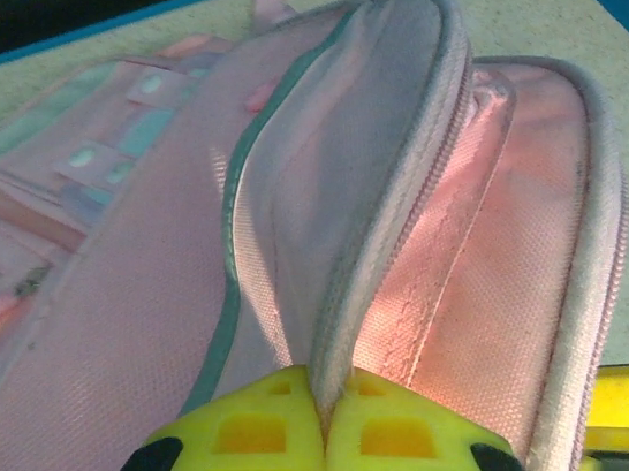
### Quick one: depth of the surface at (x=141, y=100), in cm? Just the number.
36.2

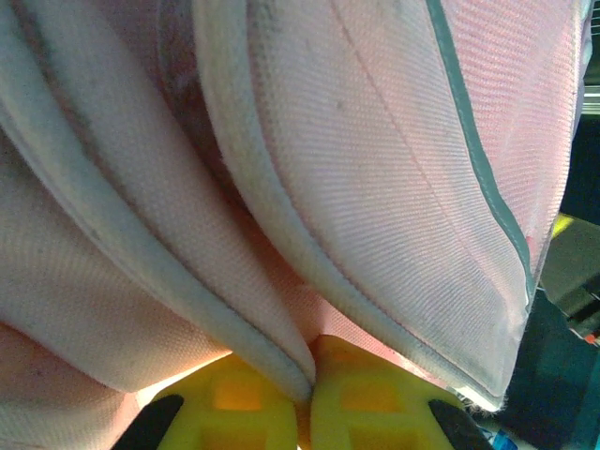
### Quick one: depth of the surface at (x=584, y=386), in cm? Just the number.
61.4

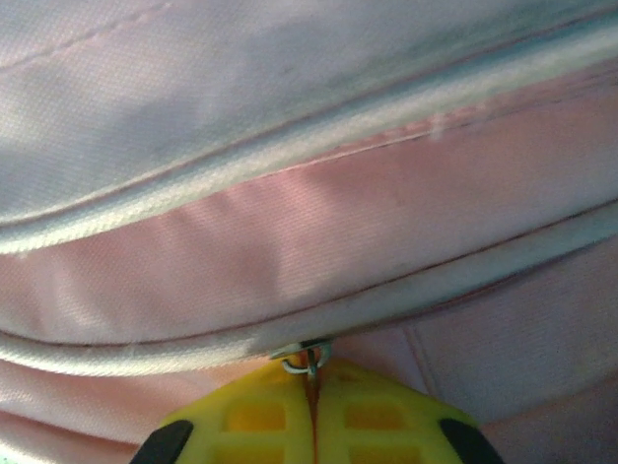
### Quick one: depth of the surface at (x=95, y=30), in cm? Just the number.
7.0

